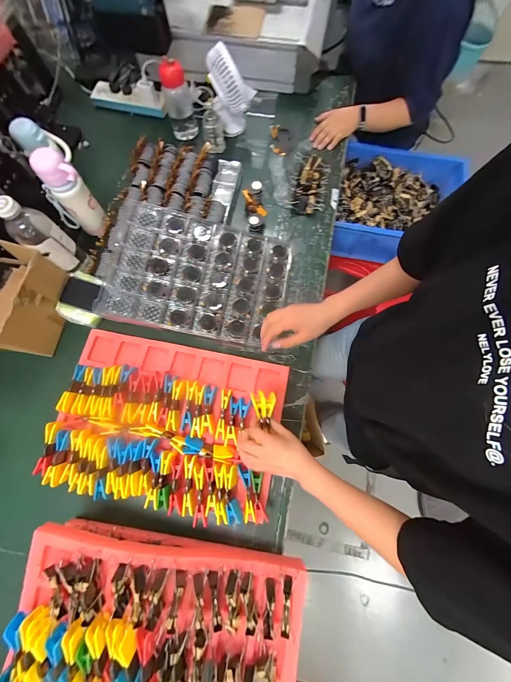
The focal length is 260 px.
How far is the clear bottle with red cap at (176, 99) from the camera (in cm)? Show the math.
Endpoints: (168, 58), (188, 141)
Real size ≈ 25.0 cm
Size in pixels = √((188 − 168)² + (141 − 58)²) = 85 px
Depth = focal length × real size / size in pixels = 260 × 25.0 / 85 = 76.5 cm
